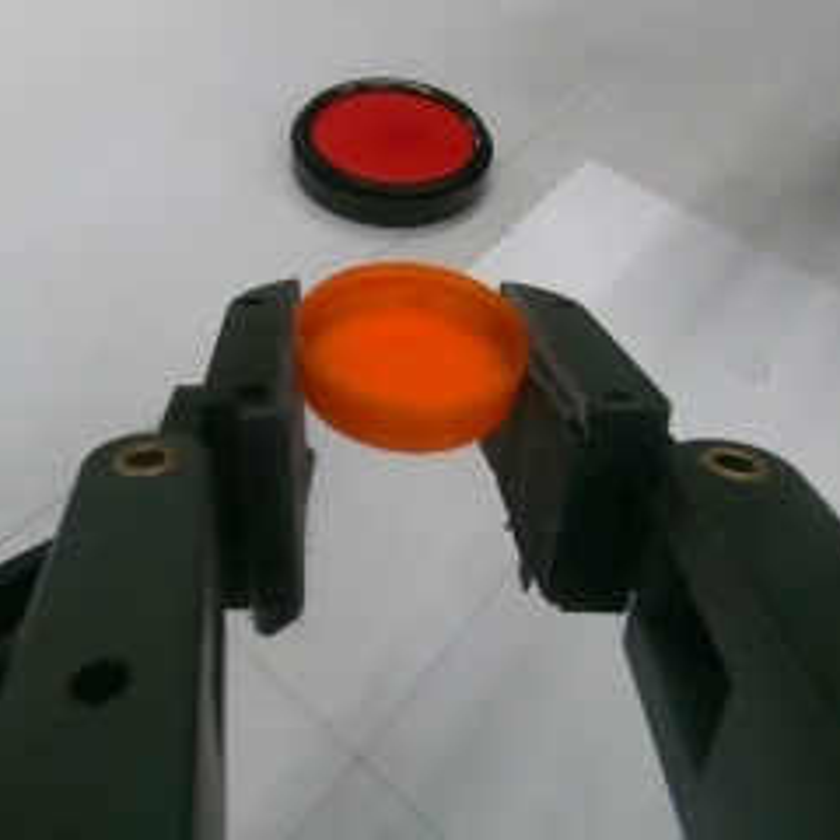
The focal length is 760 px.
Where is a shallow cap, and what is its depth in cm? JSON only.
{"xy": [390, 141], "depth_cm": 25.7}
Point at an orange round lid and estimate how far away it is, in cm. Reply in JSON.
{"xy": [400, 376], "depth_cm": 8.4}
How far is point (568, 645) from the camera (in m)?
0.169
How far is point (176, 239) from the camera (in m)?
0.241
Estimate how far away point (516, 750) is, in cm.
15.5
